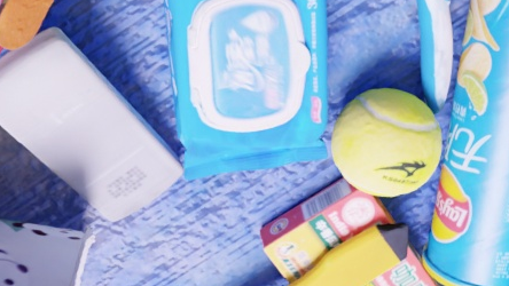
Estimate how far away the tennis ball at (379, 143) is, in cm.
63.0
